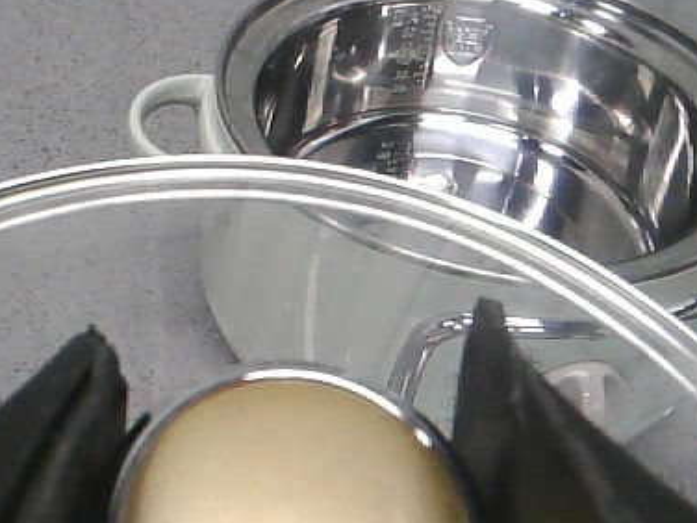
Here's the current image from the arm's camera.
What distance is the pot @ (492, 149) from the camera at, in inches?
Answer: 19.2
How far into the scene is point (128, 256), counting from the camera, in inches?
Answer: 18.6
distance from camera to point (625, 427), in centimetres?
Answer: 32.6
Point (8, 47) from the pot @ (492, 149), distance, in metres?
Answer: 0.347
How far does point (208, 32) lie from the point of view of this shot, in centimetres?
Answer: 65.2
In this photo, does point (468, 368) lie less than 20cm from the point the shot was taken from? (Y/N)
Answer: Y
